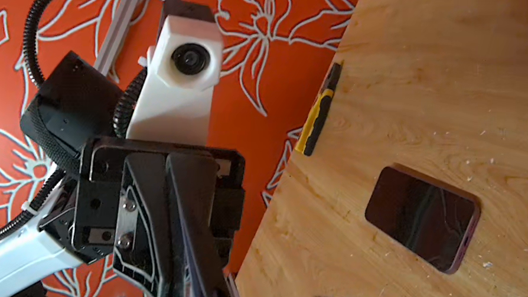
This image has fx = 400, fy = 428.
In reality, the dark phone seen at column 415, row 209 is 71 millimeters wide.
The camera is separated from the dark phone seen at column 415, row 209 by 437 millimeters.
